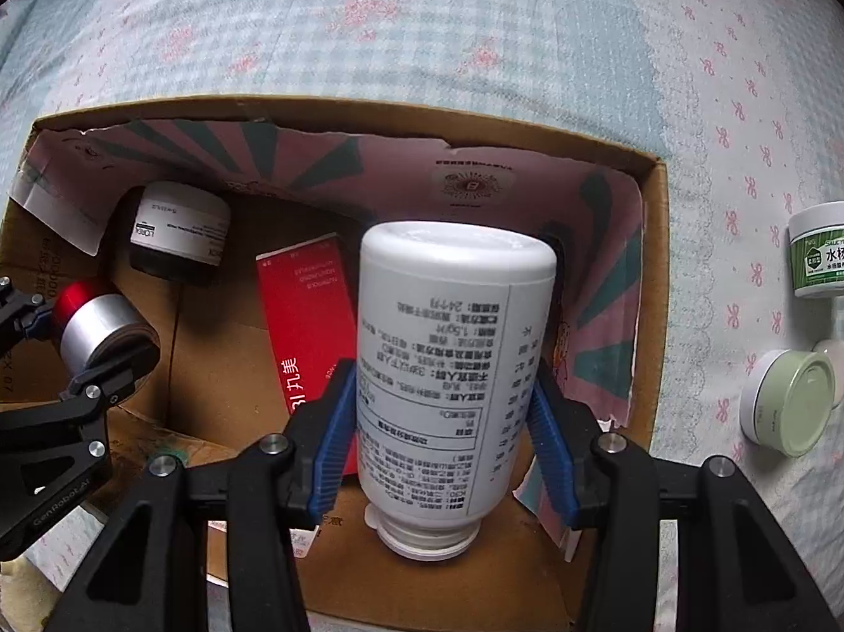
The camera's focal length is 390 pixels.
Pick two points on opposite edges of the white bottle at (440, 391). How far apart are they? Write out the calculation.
Real size: about 4.1 cm
Opposite edges: (358, 385), (529, 398)
Apparent size = sqrt((529 - 358)^2 + (398 - 385)^2) = 171 px
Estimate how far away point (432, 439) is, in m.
0.082
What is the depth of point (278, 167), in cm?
15.1
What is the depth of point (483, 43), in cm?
21.2
